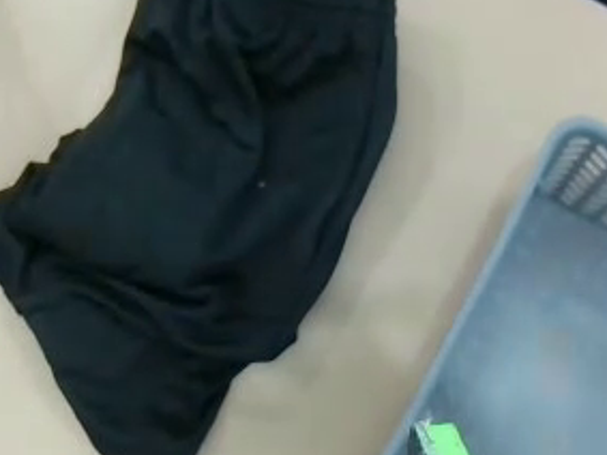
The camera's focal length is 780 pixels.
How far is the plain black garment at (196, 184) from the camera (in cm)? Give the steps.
True size ≈ 18.9 cm
Edge pixels: (101, 114), (325, 281)
Apparent size = √((325 − 101)² + (281 − 114)²) = 279 px
Distance from the camera = focal length × true size / apparent size = 780 × 18.9 / 279 = 52.8 cm
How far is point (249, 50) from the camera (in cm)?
49.8
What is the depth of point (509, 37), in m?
0.519
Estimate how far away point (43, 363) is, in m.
0.539
